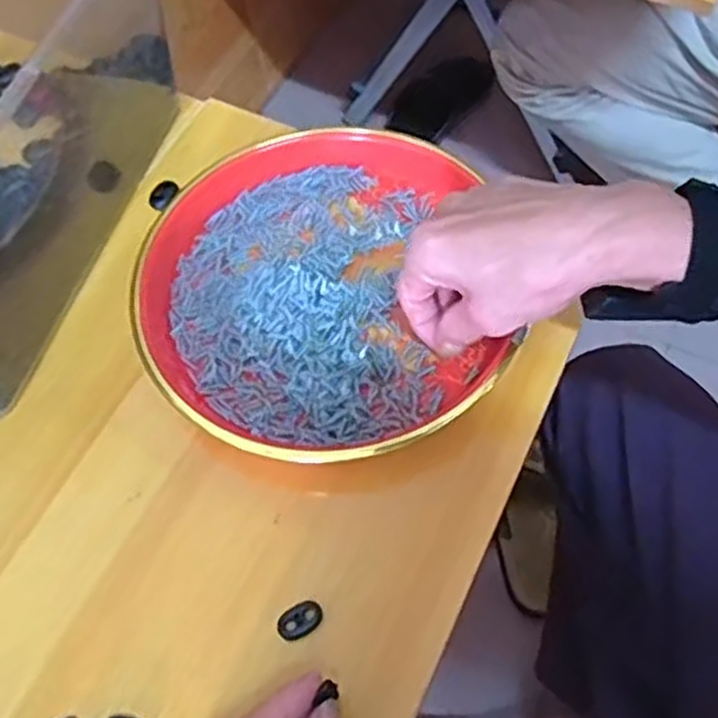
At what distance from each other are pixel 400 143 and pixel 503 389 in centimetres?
17.0

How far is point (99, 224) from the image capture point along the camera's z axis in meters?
0.511

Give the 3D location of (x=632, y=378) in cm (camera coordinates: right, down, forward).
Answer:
(21.2, 1.4, 59.1)

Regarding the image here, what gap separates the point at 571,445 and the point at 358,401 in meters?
0.247

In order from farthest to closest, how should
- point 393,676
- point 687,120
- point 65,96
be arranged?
1. point 687,120
2. point 65,96
3. point 393,676

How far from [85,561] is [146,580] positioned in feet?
0.121

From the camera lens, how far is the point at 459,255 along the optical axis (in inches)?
14.91

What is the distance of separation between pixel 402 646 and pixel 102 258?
0.287 m

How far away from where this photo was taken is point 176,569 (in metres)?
0.422

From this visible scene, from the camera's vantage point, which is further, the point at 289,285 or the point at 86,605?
the point at 289,285

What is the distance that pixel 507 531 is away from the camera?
2.825 ft

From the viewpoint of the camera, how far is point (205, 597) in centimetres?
41.1

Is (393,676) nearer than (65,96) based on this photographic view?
Yes

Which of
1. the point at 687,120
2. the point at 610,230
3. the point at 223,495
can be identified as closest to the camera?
the point at 610,230

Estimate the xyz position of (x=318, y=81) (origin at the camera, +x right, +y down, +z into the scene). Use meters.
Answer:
(-0.052, -0.407, 1.197)

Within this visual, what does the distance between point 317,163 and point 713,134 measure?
0.528m

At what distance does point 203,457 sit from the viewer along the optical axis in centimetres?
44.9

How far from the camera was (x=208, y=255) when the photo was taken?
49.9 cm

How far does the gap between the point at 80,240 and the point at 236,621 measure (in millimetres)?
237

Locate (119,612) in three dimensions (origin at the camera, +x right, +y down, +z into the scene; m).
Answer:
(-0.114, 0.123, 0.417)

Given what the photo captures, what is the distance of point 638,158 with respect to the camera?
86.3 centimetres

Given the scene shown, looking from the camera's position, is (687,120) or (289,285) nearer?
(289,285)

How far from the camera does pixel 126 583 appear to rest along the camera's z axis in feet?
1.389
